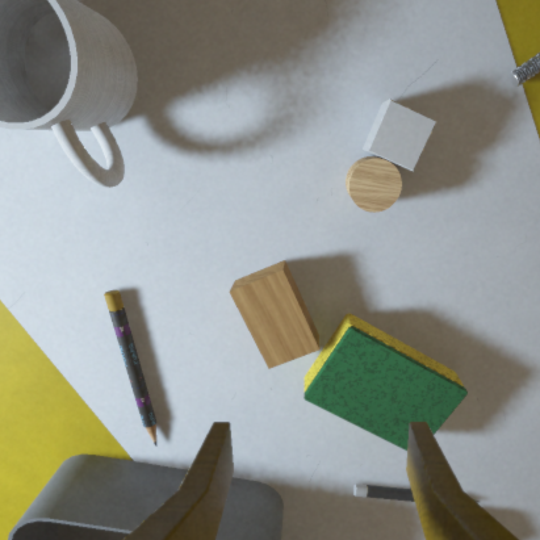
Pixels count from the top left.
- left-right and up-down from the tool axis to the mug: Left by 18.0 cm and up by 12.8 cm.
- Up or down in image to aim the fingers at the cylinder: Up.
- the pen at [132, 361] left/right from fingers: Left by 14.4 cm.
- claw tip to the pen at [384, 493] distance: 30.3 cm.
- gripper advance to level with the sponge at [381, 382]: 18.7 cm.
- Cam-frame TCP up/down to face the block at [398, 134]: Up.
